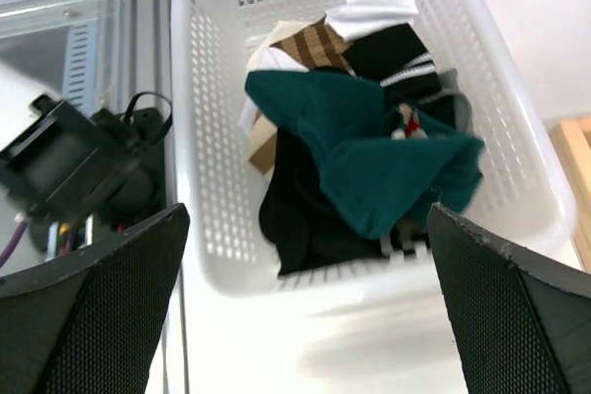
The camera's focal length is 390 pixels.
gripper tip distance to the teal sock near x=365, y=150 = 148 millimeters
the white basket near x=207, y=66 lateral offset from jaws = left: 99 millimeters
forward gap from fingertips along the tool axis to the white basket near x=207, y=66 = 224 millimeters
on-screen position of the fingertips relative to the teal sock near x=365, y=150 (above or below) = below
